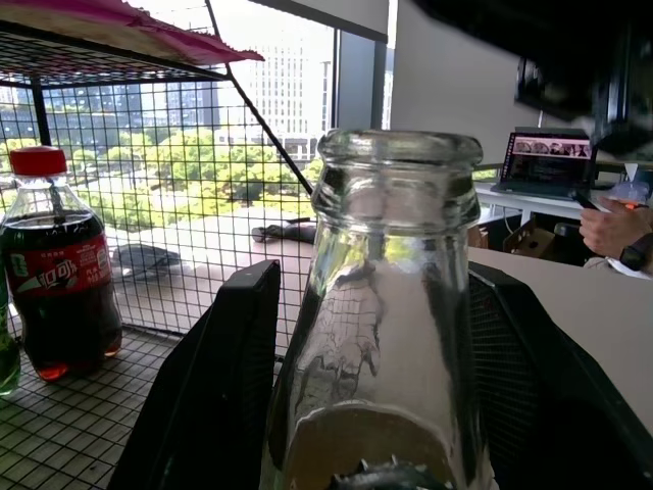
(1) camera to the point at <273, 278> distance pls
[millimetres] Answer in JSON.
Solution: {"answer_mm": 90}
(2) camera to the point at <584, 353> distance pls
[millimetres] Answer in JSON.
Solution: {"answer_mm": 64}
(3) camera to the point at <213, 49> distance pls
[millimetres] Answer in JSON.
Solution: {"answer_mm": 206}
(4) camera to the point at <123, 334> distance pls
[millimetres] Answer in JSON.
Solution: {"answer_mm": 341}
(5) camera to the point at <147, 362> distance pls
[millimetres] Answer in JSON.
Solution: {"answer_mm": 305}
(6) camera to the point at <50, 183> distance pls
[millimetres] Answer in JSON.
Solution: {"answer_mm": 257}
